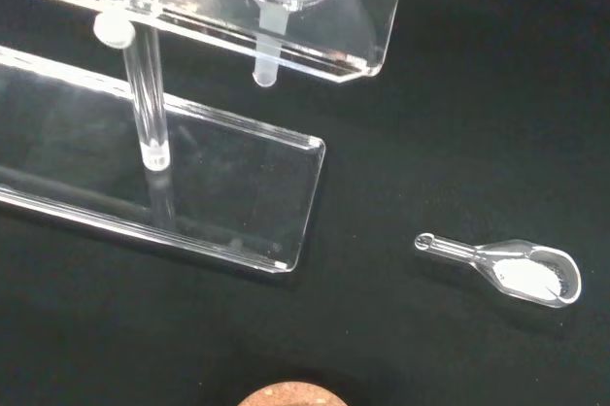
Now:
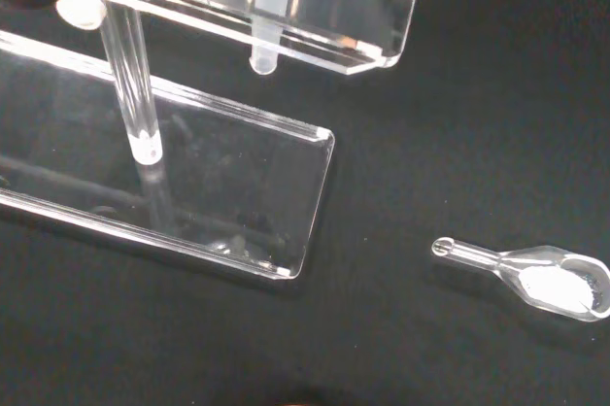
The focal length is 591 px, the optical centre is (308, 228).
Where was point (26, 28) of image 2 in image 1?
[43, 49]
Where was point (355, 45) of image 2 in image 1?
[345, 58]
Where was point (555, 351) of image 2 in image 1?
[527, 334]
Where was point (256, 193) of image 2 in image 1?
[255, 196]
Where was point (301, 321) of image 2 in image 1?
[297, 309]
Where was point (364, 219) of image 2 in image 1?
[353, 218]
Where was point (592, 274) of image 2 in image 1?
[559, 265]
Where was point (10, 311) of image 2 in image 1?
[33, 302]
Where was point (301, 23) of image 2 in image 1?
[300, 40]
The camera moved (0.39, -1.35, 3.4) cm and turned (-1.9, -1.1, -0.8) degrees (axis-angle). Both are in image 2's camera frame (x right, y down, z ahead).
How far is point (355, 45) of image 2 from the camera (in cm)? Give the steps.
Same point in image 1: (345, 58)
Lens distortion: small
Corrected for the turn = (345, 58) rotated by (1.9, 1.1, 0.8) degrees = (359, 37)
Parallax in y = 37 − 45 = -8 px, too small to triangulate
Depth by eye ≈ 16.1 cm
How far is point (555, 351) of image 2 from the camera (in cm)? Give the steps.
Same point in image 1: (527, 334)
Lens distortion: small
Corrected for the turn = (527, 334) rotated by (1.9, 1.1, 0.8) degrees = (537, 318)
Parallax in y = 318 − 351 = -33 px
Pixels from centre = 318 − 228 = 90 px
Depth = (focal length × move down − pixels from centre × move ahead) ÷ parallax = (591 × (-1.35) − 90 × 3.4) ÷ (-33) = (-797.85 − 306) ÷ (-33) = -1103.85 ÷ (-33) = 33.4 cm
